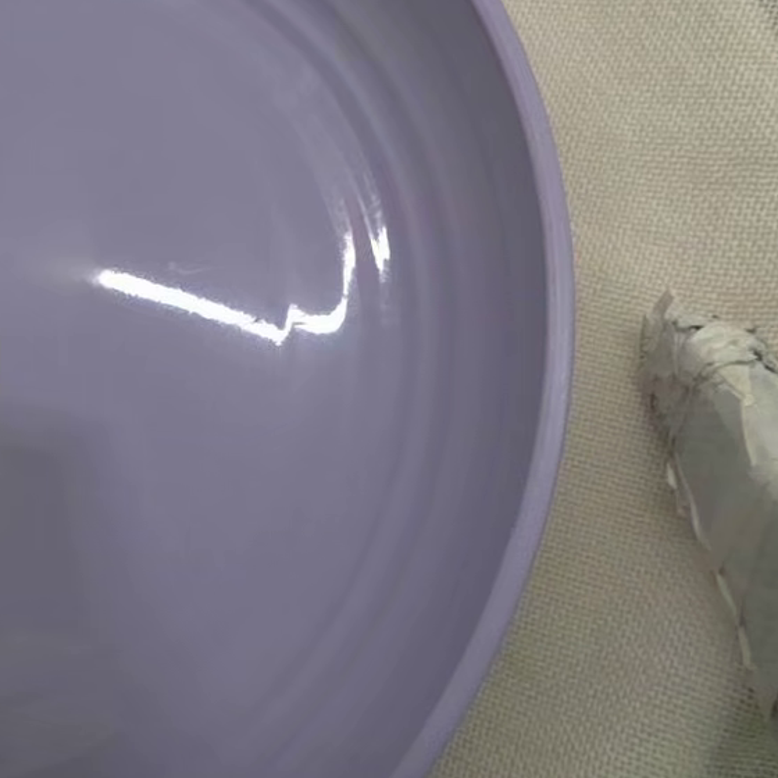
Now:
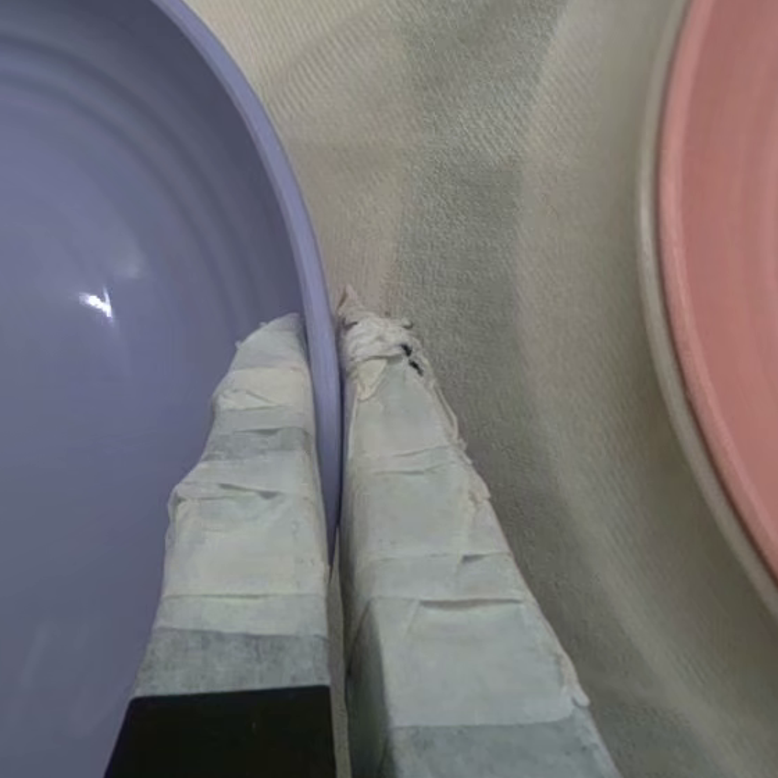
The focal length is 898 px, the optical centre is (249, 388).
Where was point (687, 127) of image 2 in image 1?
out of view
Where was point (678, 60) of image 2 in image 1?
out of view
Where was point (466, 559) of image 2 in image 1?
on the gripper
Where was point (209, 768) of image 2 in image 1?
on the gripper
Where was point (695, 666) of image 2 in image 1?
out of view
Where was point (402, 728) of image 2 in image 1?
on the gripper
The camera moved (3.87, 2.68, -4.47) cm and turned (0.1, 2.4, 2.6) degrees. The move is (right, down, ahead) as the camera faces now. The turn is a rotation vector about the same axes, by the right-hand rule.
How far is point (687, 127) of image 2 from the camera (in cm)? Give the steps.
Same point in image 1: out of view, so can't triangulate
Depth by eye ≈ 13.6 cm
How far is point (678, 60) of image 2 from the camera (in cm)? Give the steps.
Same point in image 1: out of view, so can't triangulate
Depth by eye ≈ 13.7 cm
